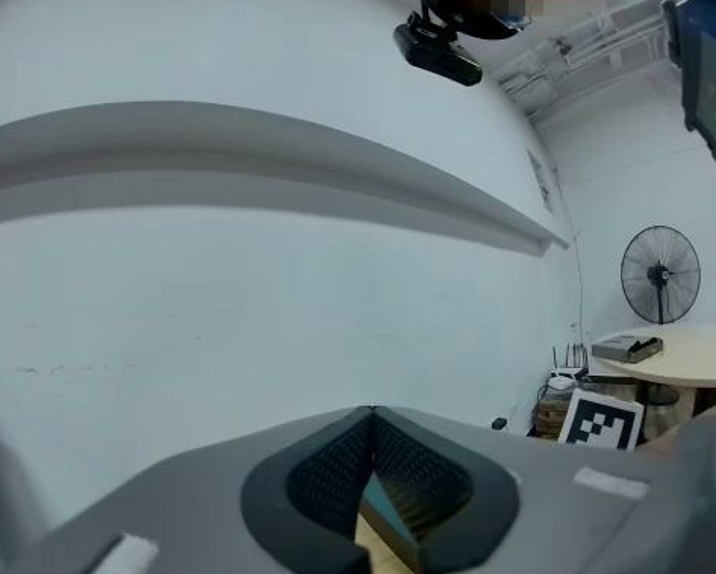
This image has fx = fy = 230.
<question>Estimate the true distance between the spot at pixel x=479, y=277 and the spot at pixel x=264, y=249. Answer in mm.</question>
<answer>approximately 958 mm</answer>
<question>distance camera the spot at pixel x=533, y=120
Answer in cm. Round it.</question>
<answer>approximately 199 cm</answer>
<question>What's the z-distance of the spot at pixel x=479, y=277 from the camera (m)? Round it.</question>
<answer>approximately 1.03 m</answer>
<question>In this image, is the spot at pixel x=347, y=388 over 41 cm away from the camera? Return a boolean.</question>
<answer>true</answer>
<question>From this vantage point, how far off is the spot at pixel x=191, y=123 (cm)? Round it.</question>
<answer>approximately 40 cm</answer>
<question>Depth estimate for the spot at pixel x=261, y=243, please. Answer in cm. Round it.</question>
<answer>approximately 55 cm</answer>
